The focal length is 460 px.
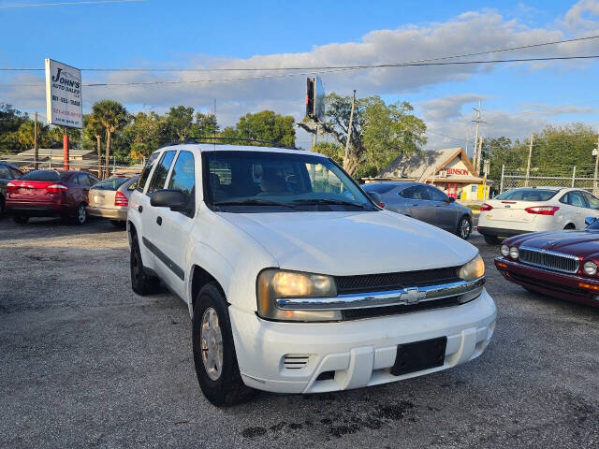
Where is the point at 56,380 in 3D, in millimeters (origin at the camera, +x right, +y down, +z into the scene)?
(-1718, 1102, 3246)

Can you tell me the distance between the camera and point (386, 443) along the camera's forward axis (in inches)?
100

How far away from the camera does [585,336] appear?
4.53 meters

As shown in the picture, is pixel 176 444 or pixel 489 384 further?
pixel 489 384

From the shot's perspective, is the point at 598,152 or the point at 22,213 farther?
the point at 598,152

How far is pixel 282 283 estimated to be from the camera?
2438 millimetres

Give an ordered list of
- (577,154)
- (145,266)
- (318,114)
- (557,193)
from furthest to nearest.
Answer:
(577,154) → (318,114) → (557,193) → (145,266)

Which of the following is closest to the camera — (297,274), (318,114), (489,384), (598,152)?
(297,274)

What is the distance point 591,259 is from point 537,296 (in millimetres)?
1368

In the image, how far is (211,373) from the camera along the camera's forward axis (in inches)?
114

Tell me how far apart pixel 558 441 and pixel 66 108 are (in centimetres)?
2657

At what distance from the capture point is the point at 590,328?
4.78m

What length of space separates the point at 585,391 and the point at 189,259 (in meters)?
2.97

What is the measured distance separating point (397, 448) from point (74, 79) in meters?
26.8

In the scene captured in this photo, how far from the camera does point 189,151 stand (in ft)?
13.3

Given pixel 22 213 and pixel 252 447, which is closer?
pixel 252 447

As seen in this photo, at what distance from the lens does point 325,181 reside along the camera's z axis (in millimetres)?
4105

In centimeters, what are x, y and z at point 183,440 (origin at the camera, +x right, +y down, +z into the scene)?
(-64, 119, 254)

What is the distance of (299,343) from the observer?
7.72 feet

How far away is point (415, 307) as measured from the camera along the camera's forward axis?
2658mm

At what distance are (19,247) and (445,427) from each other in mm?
8477

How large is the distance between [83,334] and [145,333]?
55 cm

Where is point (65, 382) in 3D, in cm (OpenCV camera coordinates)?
(-164, 111, 322)
